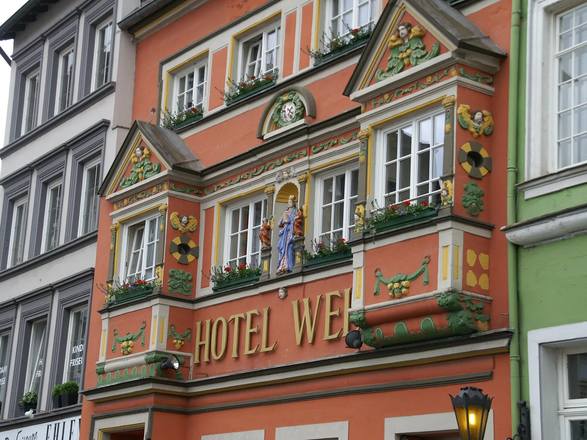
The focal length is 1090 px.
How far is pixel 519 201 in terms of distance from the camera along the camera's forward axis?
1198cm

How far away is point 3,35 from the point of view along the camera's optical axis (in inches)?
1063

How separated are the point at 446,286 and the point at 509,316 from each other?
29.6 inches

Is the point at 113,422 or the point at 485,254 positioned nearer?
the point at 485,254

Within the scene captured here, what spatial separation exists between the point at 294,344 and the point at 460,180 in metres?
4.08

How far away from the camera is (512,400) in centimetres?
1148

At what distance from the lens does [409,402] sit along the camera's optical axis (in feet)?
42.4

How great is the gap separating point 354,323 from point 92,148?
10500mm

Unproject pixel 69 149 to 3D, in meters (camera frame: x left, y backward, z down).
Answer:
(4.79, -23.13, -1.50)

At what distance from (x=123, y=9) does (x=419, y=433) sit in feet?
41.1

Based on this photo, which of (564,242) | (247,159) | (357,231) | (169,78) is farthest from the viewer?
(169,78)

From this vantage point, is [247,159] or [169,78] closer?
[247,159]

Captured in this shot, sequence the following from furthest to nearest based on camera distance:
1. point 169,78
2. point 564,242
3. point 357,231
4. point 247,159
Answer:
1. point 169,78
2. point 247,159
3. point 357,231
4. point 564,242

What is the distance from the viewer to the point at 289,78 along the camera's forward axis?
655 inches

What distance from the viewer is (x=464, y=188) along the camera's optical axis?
12.3 m

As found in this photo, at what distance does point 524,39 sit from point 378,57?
2.04 metres

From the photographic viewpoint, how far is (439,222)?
39.9 ft

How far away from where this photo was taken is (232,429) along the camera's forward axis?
16.0 m

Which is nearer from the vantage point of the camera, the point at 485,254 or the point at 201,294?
the point at 485,254

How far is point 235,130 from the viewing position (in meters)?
17.7

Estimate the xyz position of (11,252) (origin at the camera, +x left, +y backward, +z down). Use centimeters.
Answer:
(648, -2486, 75)

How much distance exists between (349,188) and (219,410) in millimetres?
4023

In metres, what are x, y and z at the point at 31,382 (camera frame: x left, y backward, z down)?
(5.44, -22.46, 3.38)
